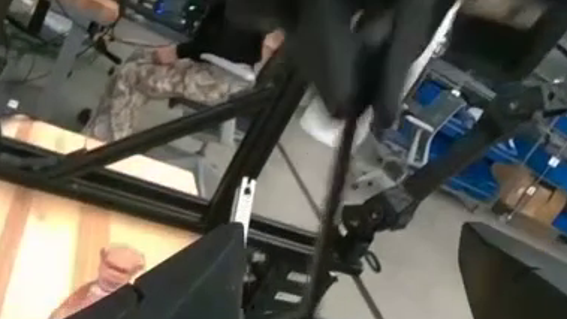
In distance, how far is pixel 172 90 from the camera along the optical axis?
2067 millimetres

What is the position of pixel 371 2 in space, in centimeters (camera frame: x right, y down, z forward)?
(2.5, -4.4, 13.6)

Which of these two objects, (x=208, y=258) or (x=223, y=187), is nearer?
(x=208, y=258)

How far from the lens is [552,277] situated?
0.073 m

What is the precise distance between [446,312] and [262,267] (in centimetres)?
252.3

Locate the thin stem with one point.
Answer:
[331, 213]

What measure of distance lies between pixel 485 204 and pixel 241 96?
4.643m

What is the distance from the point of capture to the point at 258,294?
752mm

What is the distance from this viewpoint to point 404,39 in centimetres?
13.7

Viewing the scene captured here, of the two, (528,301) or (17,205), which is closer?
(528,301)

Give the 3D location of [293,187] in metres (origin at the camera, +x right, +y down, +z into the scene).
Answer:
(0.074, 0.189, 3.228)

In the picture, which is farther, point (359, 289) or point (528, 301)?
point (359, 289)

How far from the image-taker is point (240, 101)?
24.36 inches

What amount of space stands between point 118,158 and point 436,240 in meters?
3.823

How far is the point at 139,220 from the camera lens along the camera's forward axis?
66.3cm

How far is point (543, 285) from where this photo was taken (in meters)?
0.072

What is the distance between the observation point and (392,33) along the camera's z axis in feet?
0.448

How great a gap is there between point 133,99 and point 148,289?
6.591 feet
